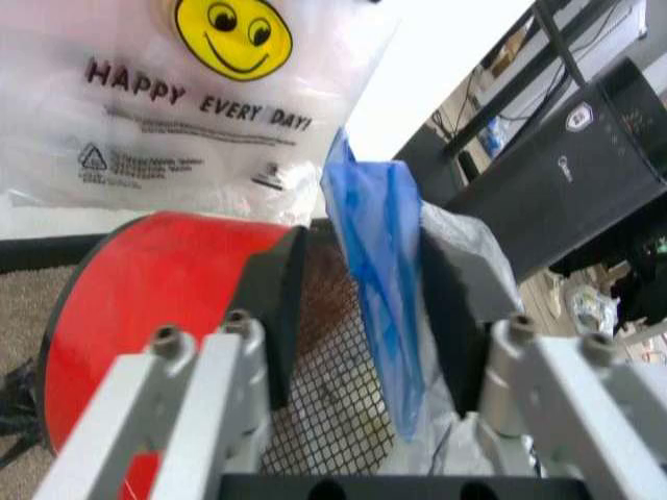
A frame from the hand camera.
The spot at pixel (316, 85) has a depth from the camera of 14.4 inches.
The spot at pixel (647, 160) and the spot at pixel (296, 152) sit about 24.8 inches from each other.
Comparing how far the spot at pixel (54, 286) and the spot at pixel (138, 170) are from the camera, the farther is the spot at pixel (54, 286).
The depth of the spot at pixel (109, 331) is 8.6 inches.
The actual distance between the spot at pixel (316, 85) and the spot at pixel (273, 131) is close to 2.4 inches.
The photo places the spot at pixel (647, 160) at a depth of 23.6 inches.
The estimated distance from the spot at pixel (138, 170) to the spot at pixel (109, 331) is 5.7 inches.
